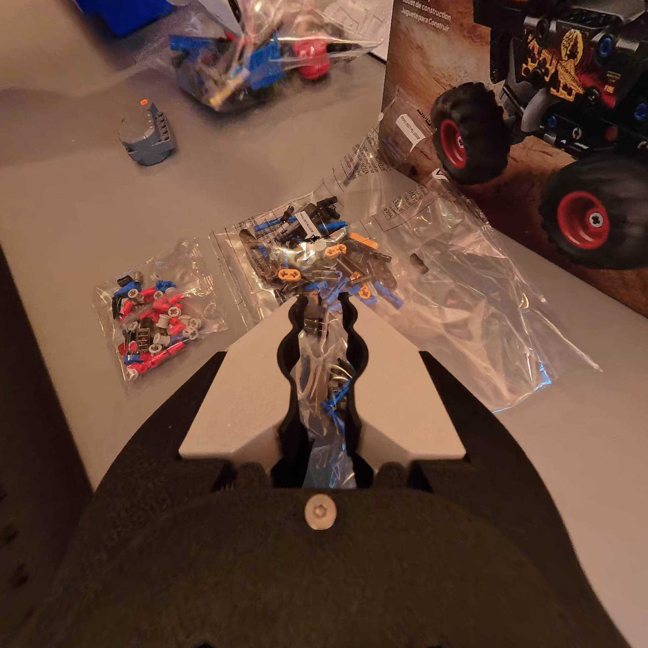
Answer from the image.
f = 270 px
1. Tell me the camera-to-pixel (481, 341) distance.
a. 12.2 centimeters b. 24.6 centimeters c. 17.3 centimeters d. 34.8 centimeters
c
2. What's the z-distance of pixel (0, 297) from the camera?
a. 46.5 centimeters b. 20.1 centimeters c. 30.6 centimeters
b
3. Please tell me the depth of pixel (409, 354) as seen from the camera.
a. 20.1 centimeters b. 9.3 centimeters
b
